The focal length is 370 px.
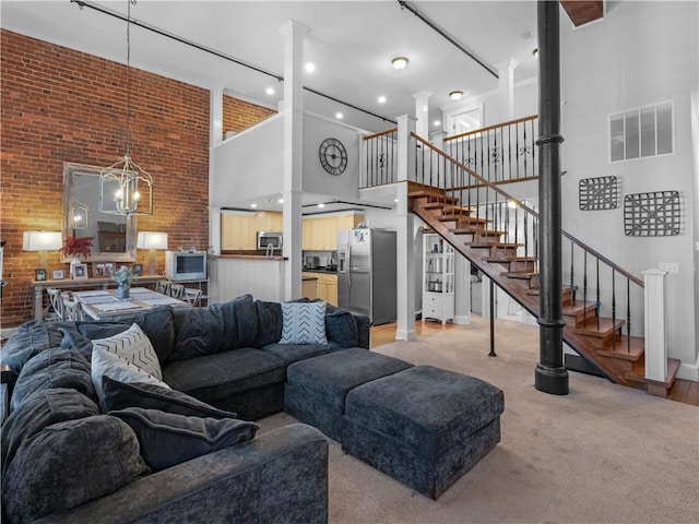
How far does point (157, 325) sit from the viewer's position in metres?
2.84

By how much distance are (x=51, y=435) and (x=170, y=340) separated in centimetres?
196

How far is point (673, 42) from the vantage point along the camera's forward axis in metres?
3.96

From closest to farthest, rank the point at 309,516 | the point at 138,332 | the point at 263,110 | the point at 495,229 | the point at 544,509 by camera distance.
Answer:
the point at 309,516
the point at 544,509
the point at 138,332
the point at 495,229
the point at 263,110

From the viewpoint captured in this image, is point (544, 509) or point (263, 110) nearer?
point (544, 509)

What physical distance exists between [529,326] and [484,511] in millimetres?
5228

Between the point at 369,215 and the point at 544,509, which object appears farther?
the point at 369,215

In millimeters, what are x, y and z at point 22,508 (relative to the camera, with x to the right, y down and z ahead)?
(-816, 614, 932)

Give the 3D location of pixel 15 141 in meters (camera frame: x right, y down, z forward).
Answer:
(-4.48, -1.62, 5.01)

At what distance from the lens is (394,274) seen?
730cm

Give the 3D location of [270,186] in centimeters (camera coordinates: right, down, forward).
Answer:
(-117, -112, 550)

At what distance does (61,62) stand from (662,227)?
7988 millimetres

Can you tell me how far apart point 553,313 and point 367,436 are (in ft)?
7.54

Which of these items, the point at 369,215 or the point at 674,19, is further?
the point at 369,215

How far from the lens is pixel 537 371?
3.60m

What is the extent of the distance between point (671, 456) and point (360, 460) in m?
2.02

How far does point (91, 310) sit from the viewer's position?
3492 millimetres

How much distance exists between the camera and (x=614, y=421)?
2924mm

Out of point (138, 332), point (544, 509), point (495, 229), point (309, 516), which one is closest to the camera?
point (309, 516)

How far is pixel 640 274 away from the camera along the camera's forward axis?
414 centimetres

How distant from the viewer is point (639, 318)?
4.14 meters

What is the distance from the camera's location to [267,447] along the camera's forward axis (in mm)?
1292

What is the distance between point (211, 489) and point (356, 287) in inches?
234
